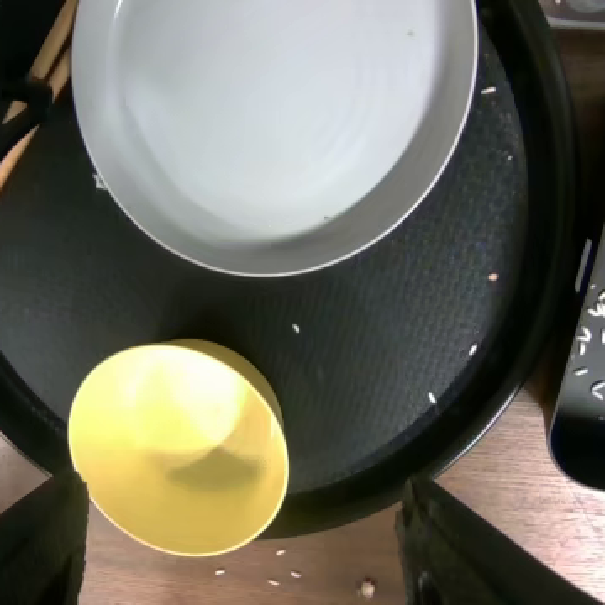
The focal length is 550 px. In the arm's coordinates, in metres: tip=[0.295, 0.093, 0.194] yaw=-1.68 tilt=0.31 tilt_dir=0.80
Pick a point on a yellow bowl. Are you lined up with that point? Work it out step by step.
Yellow bowl: at (178, 447)
Where the gripper would land: (336, 280)
Gap right in the image ≈ -0.087 m
Gap up in the image ≈ -0.105 m
Image right, in the arm's axes = (cos(yaw), sin(yaw)) = (cos(-1.68), sin(-1.68)) = (-0.109, -0.994)
Image up, in the arm's axes = (-sin(yaw), cos(yaw)) = (0.994, -0.109)
Move = gap right × image right + gap up × image up = -0.087 × (-0.109, -0.994) + (-0.105) × (0.994, -0.109) = (-0.095, 0.098) m
Target = tip + move = (0.295, 0.093) + (-0.095, 0.098) = (0.200, 0.191) m
Length of the move = √((-0.095)² + 0.098²) = 0.136 m
Lined up (within 0.02 m)? 0.136 ≥ 0.02, so no
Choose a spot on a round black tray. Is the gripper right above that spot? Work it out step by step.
Round black tray: at (66, 291)
Where the gripper would land: (336, 280)
Gap right in the image ≈ -0.159 m
Gap up in the image ≈ -0.015 m
Image right, in the arm's axes = (cos(yaw), sin(yaw)) = (cos(-1.68), sin(-1.68)) = (-0.109, -0.994)
Image up, in the arm's axes = (-sin(yaw), cos(yaw)) = (0.994, -0.109)
Move = gap right × image right + gap up × image up = -0.159 × (-0.109, -0.994) + (-0.015) × (0.994, -0.109) = (0.002, 0.160) m
Target = tip + move = (0.295, 0.093) + (0.002, 0.160) = (0.297, 0.253) m
Length of the move = √(0.002² + 0.160²) = 0.160 m
Lined up (within 0.02 m)? 0.160 ≥ 0.02, so no
